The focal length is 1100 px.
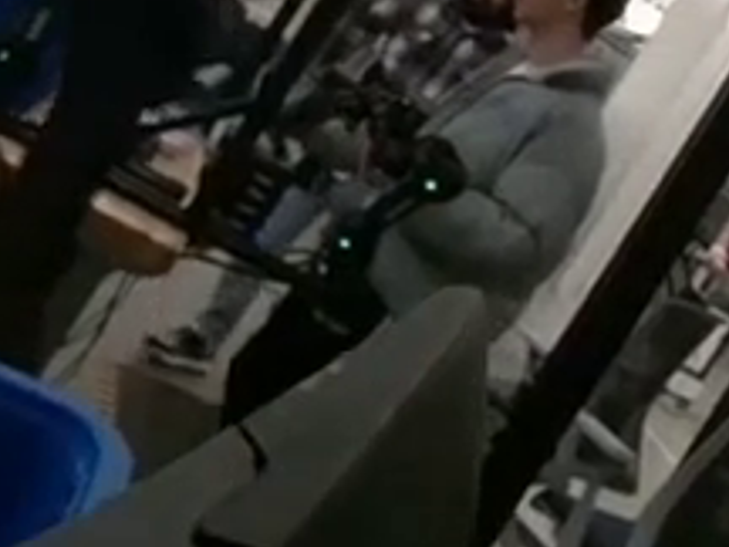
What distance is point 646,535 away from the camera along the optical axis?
292.5 cm

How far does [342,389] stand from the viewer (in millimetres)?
85

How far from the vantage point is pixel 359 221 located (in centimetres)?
210.7

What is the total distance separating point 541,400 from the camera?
0.90 metres

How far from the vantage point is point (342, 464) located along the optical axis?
72 mm

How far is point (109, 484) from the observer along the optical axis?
2.096ft

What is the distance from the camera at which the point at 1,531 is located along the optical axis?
2.203 feet

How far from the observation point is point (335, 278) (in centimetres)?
213.8
